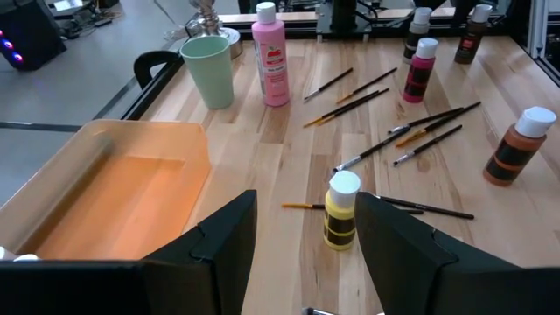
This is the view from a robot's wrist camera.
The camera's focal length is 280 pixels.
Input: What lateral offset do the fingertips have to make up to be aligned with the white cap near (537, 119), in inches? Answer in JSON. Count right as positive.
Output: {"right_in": 9.8}
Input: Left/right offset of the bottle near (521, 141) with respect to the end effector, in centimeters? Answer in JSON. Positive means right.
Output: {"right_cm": 24.9}
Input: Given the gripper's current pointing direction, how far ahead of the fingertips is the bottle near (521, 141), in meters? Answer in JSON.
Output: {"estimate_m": 0.197}
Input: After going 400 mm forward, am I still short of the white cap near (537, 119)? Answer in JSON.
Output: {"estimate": false}
